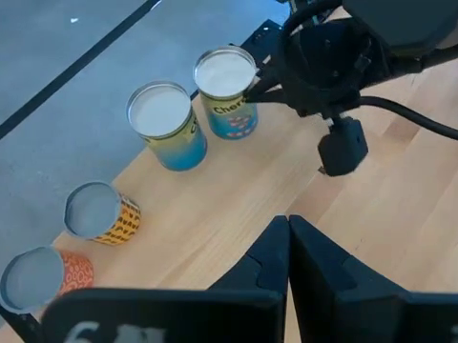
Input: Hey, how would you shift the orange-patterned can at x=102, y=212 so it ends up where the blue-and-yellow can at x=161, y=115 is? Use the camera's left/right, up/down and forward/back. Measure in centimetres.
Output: Right 6.4 centimeters / up 10.1 centimeters / back 0.6 centimeters
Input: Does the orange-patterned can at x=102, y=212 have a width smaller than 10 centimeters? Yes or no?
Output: Yes
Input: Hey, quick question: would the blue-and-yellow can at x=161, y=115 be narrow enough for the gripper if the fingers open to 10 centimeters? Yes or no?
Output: Yes
